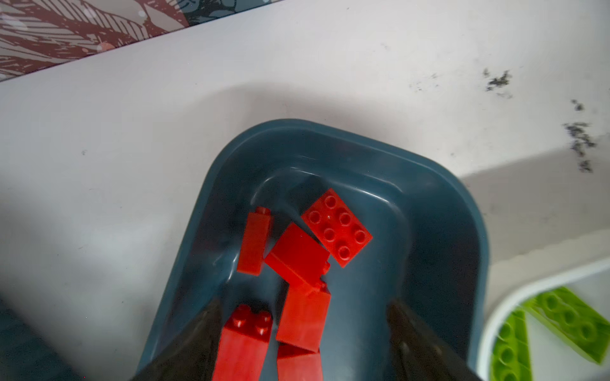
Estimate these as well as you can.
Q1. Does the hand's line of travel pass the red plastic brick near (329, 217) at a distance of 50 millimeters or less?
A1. Yes.

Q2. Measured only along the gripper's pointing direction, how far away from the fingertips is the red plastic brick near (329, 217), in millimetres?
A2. 73 millimeters.

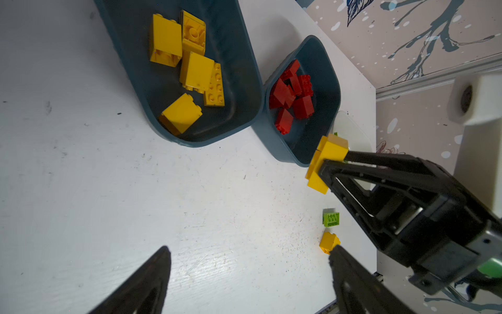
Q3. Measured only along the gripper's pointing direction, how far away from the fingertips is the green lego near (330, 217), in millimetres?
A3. 280 millimeters.

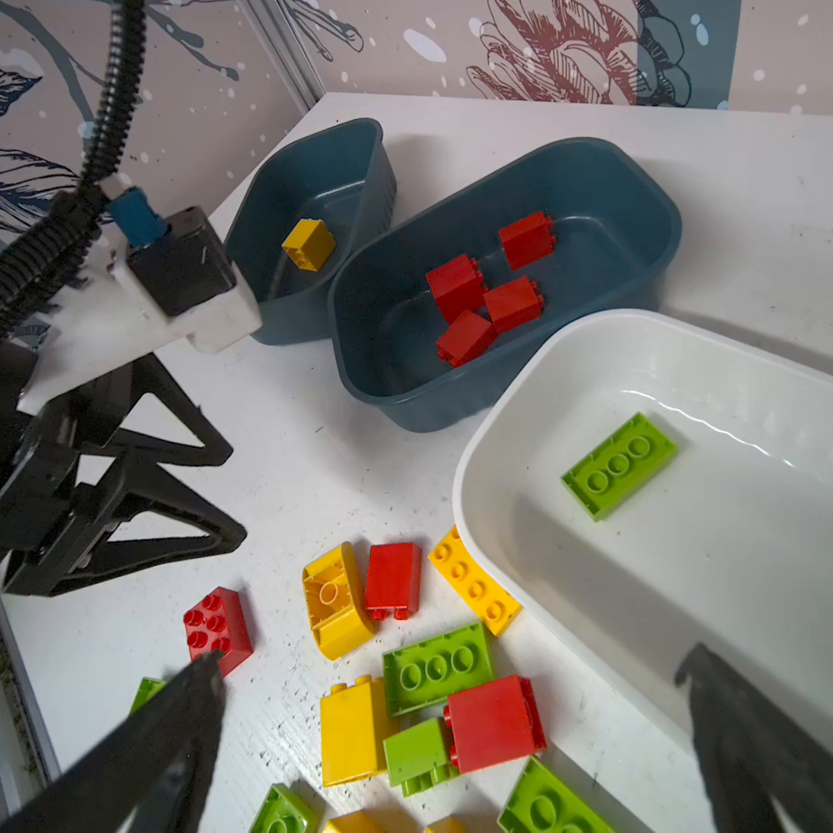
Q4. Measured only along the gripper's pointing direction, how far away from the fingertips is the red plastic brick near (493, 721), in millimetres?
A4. 77 millimeters.

